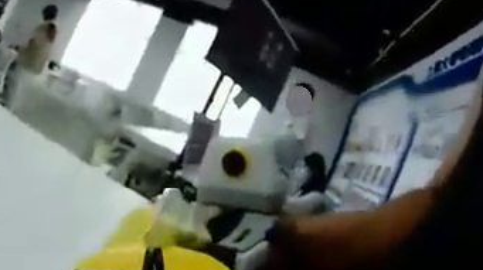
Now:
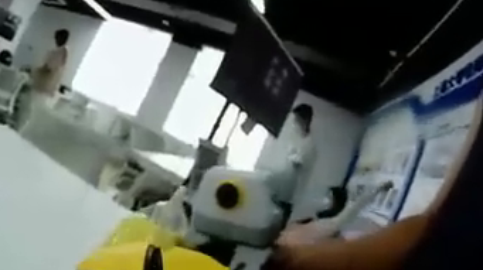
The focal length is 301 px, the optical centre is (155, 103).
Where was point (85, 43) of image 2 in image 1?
[74, 18]
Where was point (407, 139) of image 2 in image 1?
[399, 118]
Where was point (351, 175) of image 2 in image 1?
[342, 154]
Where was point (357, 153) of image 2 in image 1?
[348, 131]
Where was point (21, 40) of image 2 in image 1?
[10, 17]
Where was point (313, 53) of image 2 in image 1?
[306, 30]
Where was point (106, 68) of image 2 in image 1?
[97, 44]
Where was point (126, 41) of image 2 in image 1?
[116, 16]
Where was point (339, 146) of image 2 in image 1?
[330, 123]
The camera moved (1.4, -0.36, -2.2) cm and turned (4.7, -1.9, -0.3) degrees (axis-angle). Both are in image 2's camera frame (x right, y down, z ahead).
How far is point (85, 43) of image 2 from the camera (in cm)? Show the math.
Match in image 1: (74, 18)
Lens distortion: too large to triangulate
Depth: about 569.4 cm
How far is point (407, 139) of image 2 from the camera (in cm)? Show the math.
Match in image 1: (399, 118)
Lens distortion: too large to triangulate
Depth: about 206.4 cm
